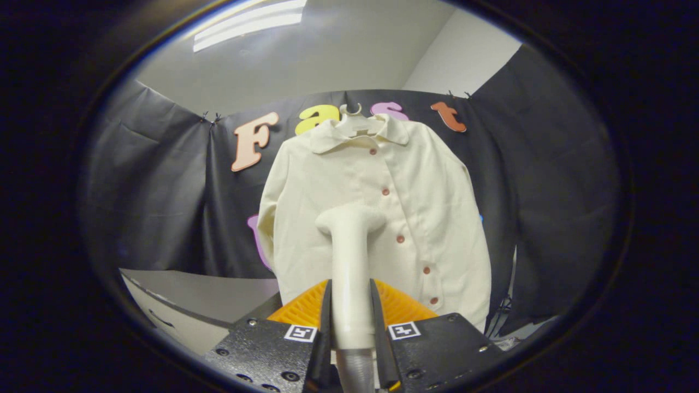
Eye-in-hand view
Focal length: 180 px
Operator: Estimate the distance between the camera and the cream buttoned shirt seen at (327, 191).
Robot: Estimated at 32.9 centimeters.
Operator: the depth at point (236, 256)?
Robot: It's roughly 61.2 centimeters from the lens.
Operator: Distance of point (434, 259) from camera < 20 centimeters? Return a boolean.
Robot: false
